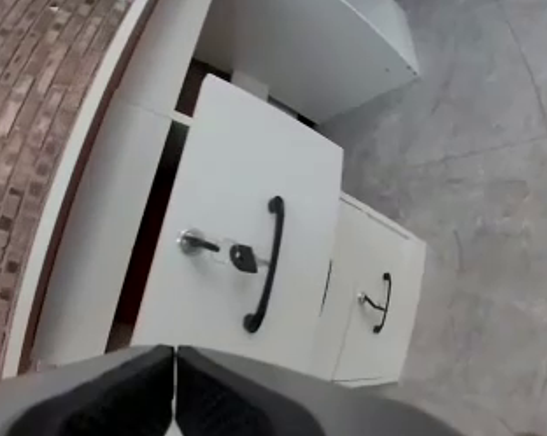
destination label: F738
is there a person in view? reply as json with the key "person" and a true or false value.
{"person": false}
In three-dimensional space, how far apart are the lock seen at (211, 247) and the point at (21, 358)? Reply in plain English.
They're about 199 millimeters apart.
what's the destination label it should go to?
it's F738
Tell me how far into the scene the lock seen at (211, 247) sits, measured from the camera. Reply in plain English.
Looks like 202 millimeters.
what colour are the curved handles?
the curved handles are black.
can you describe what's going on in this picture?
a tilted view looks down on white furniture with a drawer pulled open and a key hanging from its lock. there's a grey, concrete-looking floor on one side and a brick-patterned surface on the other. dark gripper fingers show at the bottom edge.
